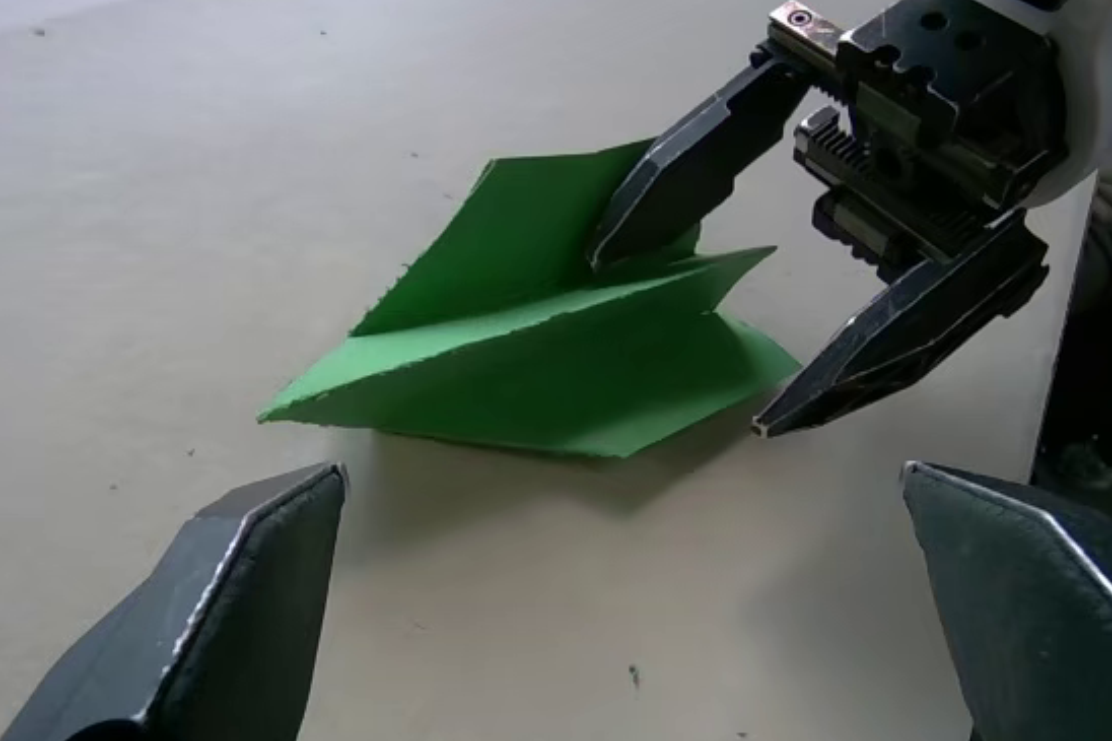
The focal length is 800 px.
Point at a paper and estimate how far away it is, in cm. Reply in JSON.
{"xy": [498, 344], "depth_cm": 19.3}
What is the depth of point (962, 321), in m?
0.186
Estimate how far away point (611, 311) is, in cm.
21.3
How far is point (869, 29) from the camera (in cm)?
18.9
